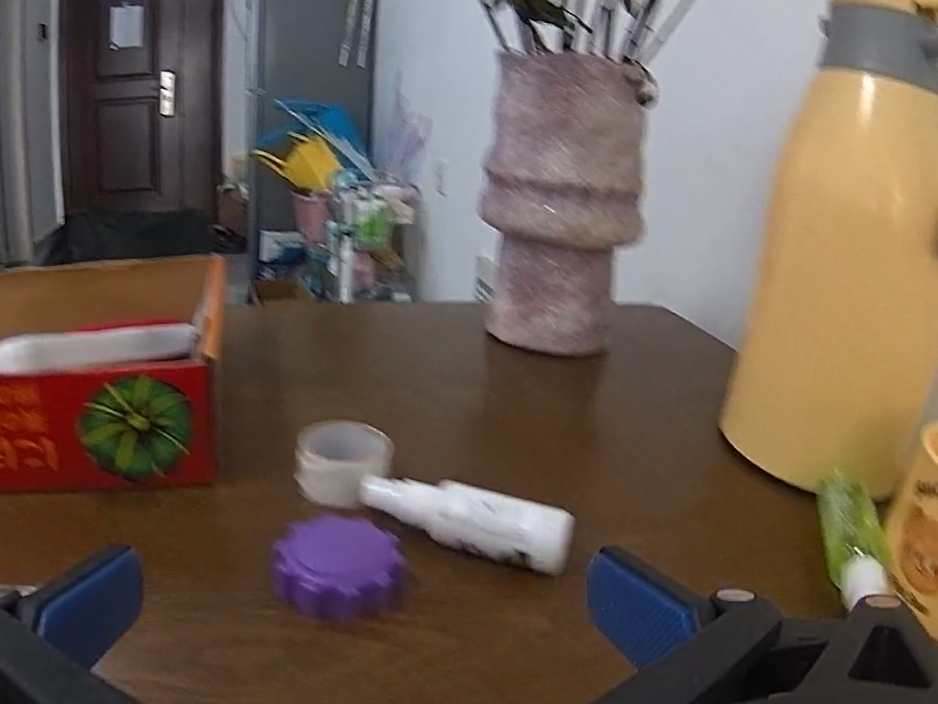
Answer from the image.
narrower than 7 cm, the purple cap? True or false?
True
